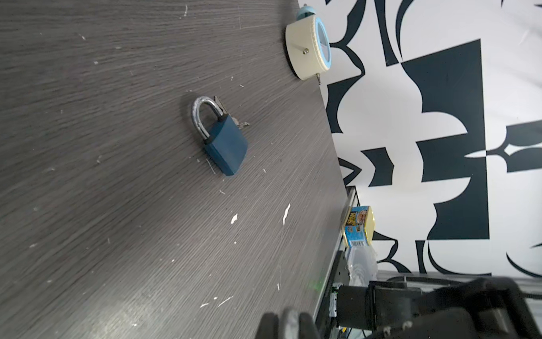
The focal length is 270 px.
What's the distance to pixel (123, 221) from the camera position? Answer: 7.1 in or so.
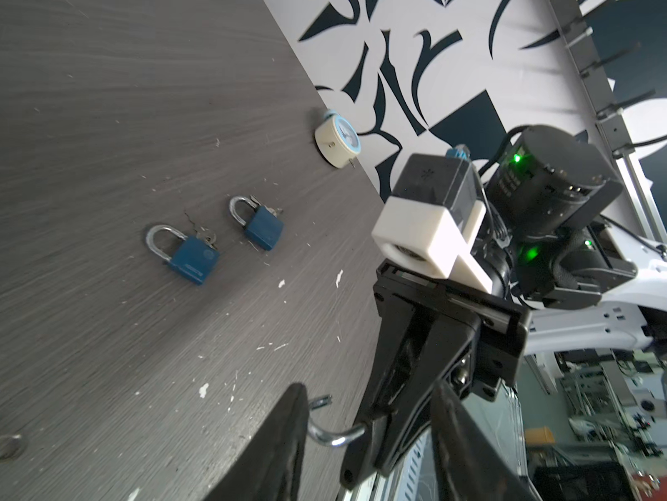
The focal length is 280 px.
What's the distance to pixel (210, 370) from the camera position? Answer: 11.1 in or so.
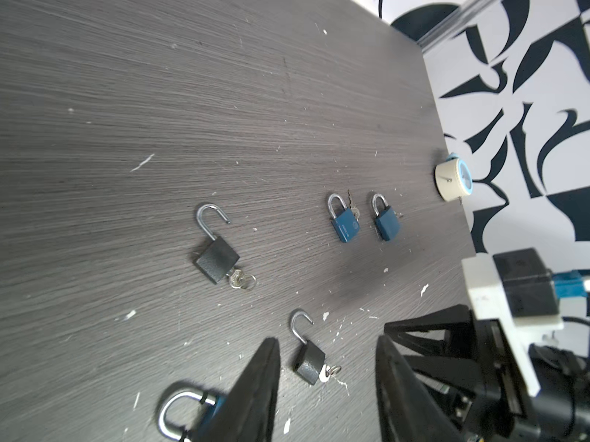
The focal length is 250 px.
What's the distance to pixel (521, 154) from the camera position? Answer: 21.1 in or so.
